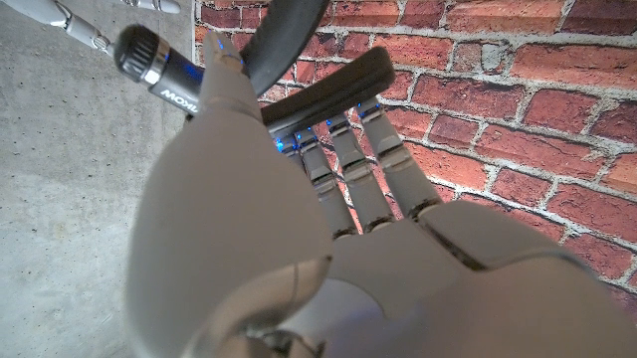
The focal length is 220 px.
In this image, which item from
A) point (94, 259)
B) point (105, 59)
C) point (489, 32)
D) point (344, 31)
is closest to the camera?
point (489, 32)

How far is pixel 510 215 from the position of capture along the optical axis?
0.455 meters

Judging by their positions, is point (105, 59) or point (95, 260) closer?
point (105, 59)

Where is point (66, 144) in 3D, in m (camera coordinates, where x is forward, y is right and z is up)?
(0.650, -0.727, 0.108)

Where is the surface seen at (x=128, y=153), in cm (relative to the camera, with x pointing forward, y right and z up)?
(78.7, -65.7, 10.2)

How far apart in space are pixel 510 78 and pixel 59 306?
1.414 metres

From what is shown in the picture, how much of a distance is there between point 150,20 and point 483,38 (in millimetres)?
966

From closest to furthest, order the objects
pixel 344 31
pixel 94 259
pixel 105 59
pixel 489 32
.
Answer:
pixel 489 32 < pixel 344 31 < pixel 105 59 < pixel 94 259

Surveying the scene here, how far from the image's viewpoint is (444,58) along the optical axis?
46.4 centimetres

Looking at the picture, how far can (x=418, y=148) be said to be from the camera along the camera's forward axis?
0.505 metres

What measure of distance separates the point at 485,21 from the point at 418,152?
0.828 ft

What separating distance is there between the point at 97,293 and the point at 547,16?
57.93 inches

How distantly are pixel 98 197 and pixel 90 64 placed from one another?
388 millimetres

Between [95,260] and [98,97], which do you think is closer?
[98,97]

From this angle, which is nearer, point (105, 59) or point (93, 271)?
point (105, 59)

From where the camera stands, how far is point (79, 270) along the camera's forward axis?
778 mm

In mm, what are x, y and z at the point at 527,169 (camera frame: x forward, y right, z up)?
(428, 412, 27)

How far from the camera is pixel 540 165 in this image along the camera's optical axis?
417 mm

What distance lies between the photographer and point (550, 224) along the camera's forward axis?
0.422 metres

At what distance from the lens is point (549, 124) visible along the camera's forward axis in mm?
398

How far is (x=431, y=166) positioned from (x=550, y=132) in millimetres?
197

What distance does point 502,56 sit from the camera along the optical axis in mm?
414

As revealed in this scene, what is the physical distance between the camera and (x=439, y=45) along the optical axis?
46.5 cm
